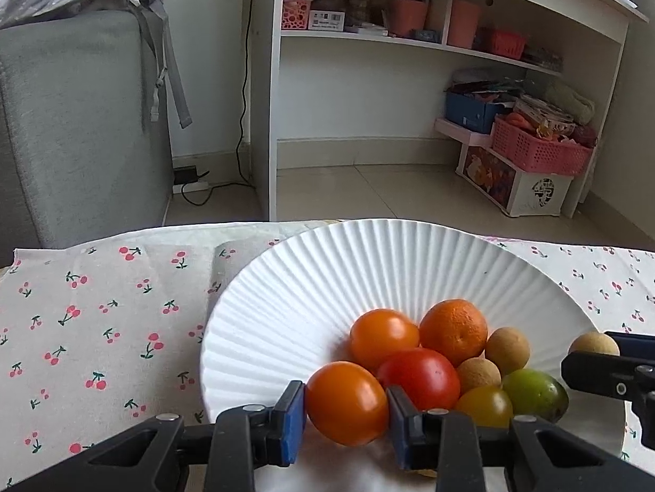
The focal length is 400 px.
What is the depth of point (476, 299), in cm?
23.5
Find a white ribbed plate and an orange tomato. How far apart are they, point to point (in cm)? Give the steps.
White ribbed plate: at (282, 319), depth ≈ 20.1 cm
Orange tomato: at (379, 334), depth ≈ 19.2 cm
Difference across the image ≈ 4.9 cm
Depth difference = 20.1 - 19.2 = 0.9 cm
Straight-line distance = √(difference across the image² + depth difference²) = √(4.9² + 0.9²) = 5.0 cm
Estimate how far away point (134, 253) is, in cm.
26.2
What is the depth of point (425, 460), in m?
0.102
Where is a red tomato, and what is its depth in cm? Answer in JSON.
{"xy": [424, 373], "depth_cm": 17.0}
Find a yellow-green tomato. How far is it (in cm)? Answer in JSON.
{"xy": [486, 404], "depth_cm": 16.1}
